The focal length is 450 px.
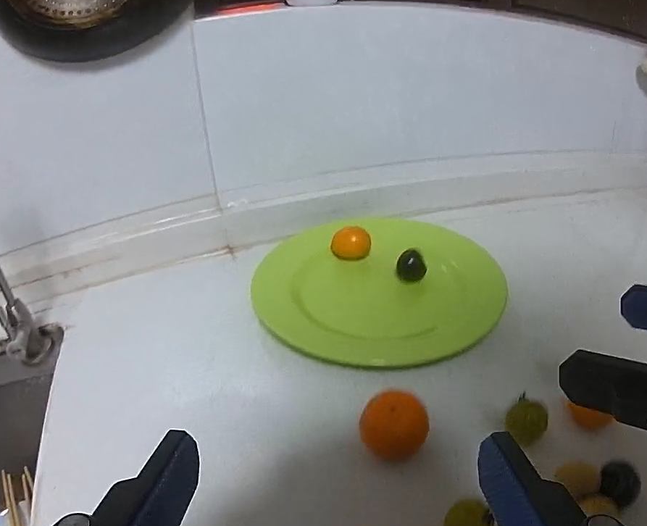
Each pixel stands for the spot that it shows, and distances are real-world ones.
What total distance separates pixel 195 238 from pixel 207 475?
27.3cm

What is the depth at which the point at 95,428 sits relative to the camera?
0.273m

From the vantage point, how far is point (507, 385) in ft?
0.937

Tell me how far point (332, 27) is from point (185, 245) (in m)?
0.270

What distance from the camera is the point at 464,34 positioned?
1.435 feet

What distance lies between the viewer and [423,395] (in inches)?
11.23

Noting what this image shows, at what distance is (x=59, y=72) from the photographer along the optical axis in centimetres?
34.1

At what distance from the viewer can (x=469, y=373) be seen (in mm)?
298

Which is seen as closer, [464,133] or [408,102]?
[408,102]

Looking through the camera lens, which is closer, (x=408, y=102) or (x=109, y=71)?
(x=109, y=71)

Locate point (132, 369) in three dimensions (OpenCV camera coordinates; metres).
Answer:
(-0.153, 0.081, 0.324)

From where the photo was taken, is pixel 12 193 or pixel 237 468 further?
pixel 12 193

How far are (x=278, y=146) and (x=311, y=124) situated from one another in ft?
0.135

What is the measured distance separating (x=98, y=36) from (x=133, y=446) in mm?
333

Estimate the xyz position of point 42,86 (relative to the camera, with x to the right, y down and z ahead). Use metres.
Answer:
(-0.266, -0.177, 0.341)

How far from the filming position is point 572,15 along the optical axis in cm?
51.9

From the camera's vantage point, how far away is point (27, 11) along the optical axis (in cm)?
27.2

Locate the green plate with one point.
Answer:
[344, 321]
